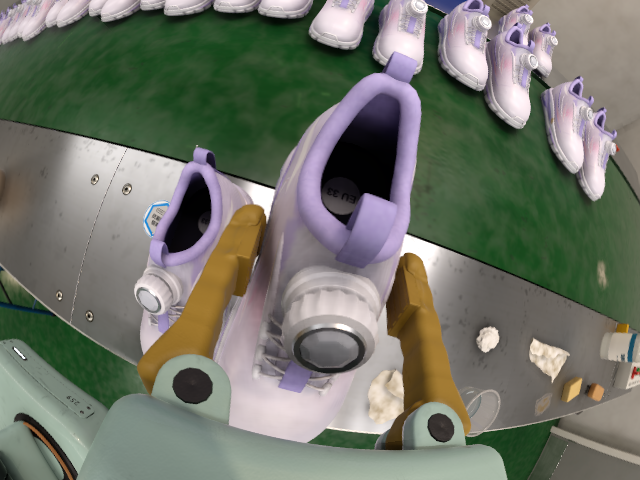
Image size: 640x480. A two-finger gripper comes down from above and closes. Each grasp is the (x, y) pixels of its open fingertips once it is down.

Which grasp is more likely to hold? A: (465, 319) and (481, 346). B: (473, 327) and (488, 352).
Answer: B

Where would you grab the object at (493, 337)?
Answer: [[478, 358], [488, 318]]

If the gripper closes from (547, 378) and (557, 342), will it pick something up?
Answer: Yes

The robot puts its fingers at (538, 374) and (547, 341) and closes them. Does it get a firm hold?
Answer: Yes

